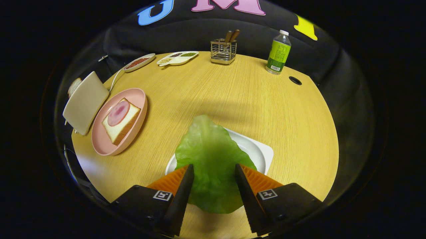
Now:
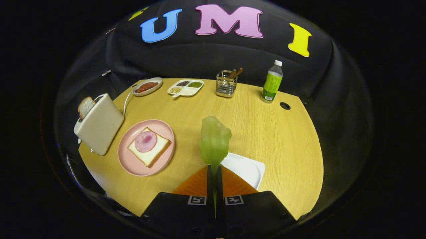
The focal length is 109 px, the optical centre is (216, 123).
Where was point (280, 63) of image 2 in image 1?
[286, 33]
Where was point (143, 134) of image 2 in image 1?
[118, 105]
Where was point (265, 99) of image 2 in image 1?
[271, 69]
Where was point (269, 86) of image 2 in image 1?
[275, 54]
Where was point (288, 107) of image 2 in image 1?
[299, 83]
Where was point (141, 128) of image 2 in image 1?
[119, 100]
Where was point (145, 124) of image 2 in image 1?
[123, 95]
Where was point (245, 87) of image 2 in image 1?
[246, 58]
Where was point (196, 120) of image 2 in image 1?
[180, 86]
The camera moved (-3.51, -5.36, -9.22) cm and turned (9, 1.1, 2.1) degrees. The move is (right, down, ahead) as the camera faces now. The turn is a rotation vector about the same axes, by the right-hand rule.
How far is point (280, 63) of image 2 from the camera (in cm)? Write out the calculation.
In image 1: (286, 33)
Lens distortion: too large to triangulate
Depth by eye ≈ 29.4 cm
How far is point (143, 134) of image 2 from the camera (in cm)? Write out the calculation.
In image 1: (118, 105)
Lens distortion: too large to triangulate
Depth by eye ≈ 29.0 cm
